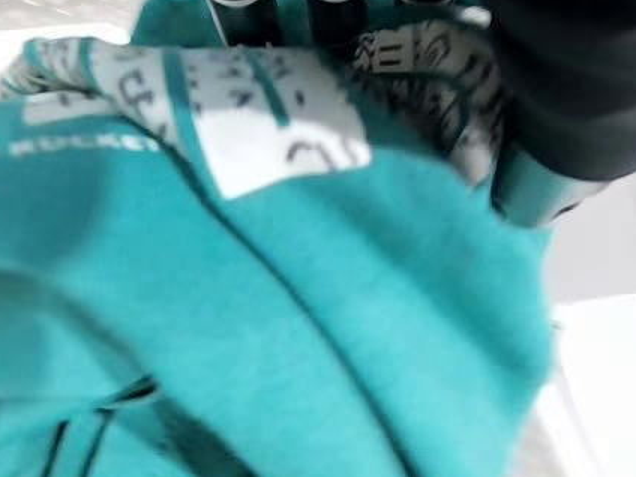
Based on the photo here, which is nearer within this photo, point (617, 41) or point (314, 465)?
point (617, 41)

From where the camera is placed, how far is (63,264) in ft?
0.269

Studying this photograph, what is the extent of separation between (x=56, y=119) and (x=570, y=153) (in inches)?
3.70

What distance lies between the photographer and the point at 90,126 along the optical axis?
0.292ft

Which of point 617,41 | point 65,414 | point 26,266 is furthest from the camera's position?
point 65,414

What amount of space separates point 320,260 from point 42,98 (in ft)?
0.206

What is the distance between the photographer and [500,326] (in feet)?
0.298

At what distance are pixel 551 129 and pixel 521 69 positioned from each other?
0.045 feet

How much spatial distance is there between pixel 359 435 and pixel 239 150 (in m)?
0.058

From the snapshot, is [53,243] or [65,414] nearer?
[53,243]

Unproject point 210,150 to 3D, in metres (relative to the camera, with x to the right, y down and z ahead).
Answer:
(-0.019, -0.016, 0.085)

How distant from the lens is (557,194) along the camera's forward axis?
0.083 metres

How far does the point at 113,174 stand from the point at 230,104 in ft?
0.078

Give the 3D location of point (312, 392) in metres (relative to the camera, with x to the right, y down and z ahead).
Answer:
(-0.001, 0.028, 0.085)

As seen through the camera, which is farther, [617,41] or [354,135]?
[354,135]

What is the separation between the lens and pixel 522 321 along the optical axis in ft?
0.293

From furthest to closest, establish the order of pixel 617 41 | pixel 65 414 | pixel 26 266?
pixel 65 414, pixel 26 266, pixel 617 41

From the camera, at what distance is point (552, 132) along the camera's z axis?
7.2 centimetres

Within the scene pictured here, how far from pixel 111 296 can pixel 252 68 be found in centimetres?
4.9

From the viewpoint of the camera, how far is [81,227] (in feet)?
0.272

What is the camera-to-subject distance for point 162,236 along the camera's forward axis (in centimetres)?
8.4

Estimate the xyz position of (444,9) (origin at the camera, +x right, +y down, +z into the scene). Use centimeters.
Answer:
(3.1, -5.7, 10.6)

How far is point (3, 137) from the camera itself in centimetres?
9.0
